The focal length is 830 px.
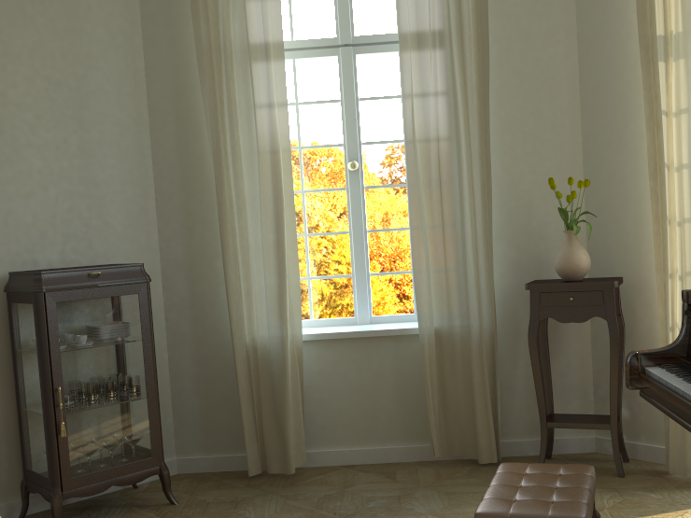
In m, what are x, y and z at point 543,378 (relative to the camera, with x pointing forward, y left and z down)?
(5.02, -1.22, 0.73)

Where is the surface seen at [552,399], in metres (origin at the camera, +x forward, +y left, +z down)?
(5.00, -1.27, 0.86)

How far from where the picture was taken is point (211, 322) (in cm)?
530

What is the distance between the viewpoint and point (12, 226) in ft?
15.5

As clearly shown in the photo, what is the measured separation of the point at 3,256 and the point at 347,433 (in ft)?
7.55

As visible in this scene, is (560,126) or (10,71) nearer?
(10,71)

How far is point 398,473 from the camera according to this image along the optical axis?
4994mm

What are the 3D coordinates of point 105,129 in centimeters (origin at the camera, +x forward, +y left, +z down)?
(509, 145, -78)

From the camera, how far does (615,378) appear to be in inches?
181

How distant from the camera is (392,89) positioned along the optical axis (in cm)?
548

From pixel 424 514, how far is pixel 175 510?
1.41 meters

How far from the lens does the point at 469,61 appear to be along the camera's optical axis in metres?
4.95

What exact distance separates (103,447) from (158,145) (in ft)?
6.29

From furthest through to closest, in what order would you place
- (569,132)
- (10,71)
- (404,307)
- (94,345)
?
(404,307)
(569,132)
(10,71)
(94,345)

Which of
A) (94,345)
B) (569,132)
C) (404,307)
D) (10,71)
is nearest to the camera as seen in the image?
(94,345)

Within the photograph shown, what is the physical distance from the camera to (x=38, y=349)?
4.29m

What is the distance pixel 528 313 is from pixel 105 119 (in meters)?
2.85

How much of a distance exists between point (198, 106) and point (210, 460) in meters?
2.25

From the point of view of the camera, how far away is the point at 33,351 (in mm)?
4376

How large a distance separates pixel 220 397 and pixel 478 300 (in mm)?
1759

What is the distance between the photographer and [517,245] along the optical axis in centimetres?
514

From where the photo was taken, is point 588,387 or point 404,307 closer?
point 588,387
